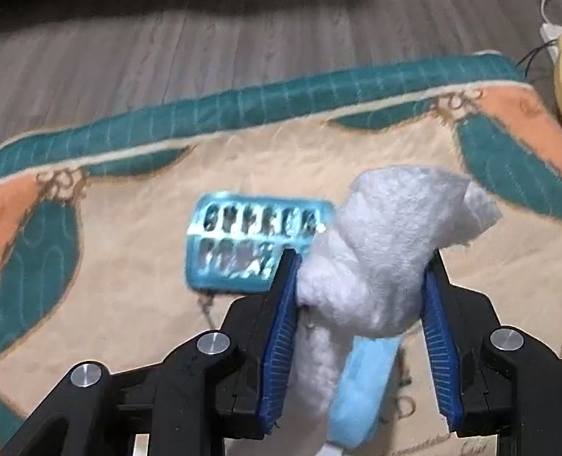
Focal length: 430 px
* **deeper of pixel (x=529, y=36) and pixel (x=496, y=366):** pixel (x=529, y=36)
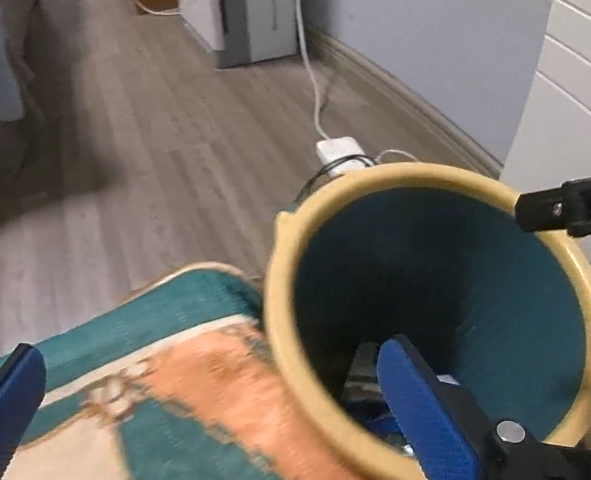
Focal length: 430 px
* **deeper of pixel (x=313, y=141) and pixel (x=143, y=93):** pixel (x=143, y=93)
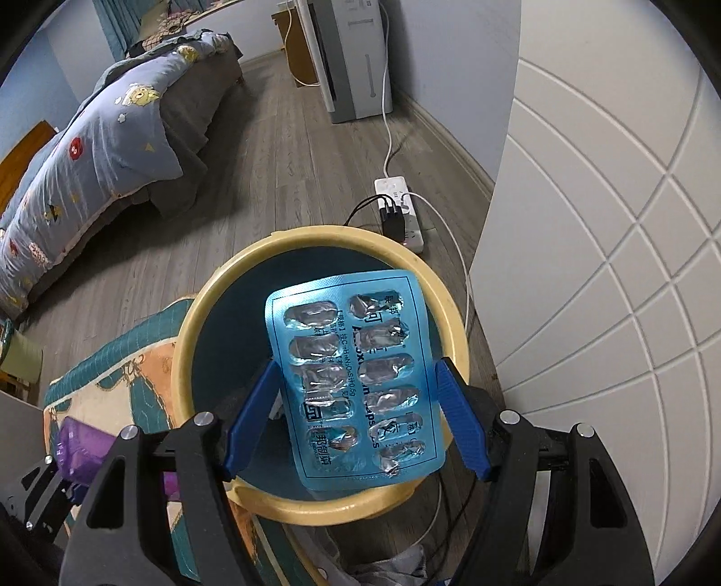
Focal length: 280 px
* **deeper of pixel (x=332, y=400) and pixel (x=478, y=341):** pixel (x=478, y=341)
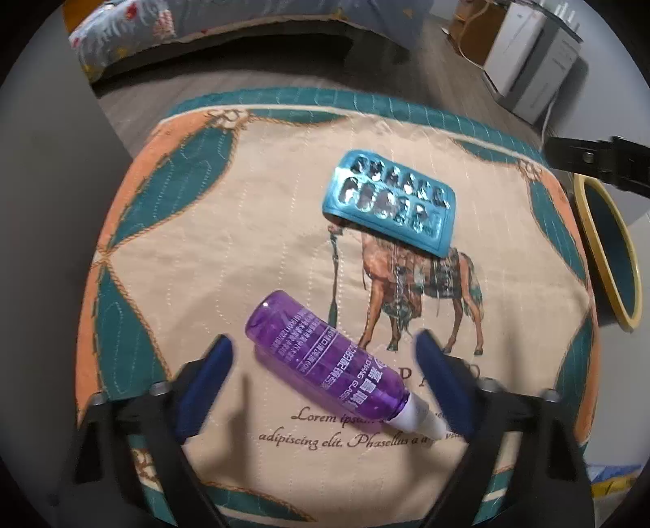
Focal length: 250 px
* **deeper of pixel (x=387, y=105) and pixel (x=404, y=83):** pixel (x=404, y=83)
